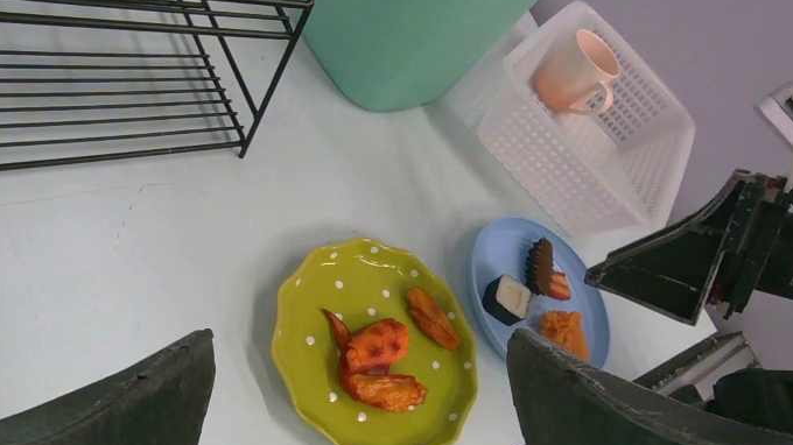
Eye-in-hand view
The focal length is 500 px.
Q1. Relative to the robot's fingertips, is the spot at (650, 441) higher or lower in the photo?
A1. Lower

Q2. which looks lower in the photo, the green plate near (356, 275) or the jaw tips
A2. The jaw tips

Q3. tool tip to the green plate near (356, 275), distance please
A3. About 0.304 meters

